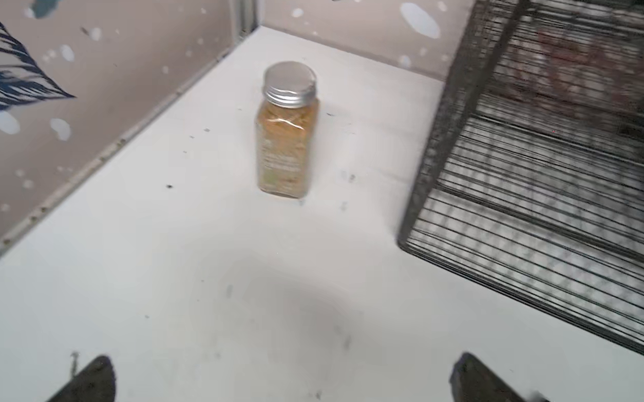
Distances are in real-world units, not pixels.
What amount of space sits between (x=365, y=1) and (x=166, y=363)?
48.7 cm

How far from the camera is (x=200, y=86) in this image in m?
0.428

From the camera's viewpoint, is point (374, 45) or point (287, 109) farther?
point (374, 45)

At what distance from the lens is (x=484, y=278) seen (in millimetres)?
315

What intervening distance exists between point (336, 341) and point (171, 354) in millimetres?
121

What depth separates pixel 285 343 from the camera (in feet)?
0.870

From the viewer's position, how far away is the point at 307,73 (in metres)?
0.270

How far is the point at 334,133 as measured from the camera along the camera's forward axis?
0.404 m

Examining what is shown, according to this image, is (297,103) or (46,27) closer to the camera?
(297,103)

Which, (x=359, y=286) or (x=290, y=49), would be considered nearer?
(x=359, y=286)

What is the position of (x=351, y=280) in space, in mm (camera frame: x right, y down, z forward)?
(22, 61, 301)

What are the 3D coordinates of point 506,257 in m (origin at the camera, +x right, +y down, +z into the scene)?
(0.159, 0.045, 0.332)

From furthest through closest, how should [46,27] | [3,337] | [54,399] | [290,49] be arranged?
[290,49] > [46,27] > [3,337] > [54,399]

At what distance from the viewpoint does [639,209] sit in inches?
14.80

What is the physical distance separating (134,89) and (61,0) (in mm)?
128

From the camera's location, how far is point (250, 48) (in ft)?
1.614

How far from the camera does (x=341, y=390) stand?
0.832ft

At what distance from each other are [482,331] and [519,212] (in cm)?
12.6

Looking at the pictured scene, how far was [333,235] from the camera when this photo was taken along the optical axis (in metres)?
0.324

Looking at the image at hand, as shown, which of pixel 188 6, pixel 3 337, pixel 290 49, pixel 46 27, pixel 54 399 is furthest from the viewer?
pixel 290 49

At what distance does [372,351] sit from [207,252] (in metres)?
0.152

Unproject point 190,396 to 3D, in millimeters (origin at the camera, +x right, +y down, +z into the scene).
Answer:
(-91, 123, 237)

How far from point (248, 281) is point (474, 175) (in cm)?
25.5
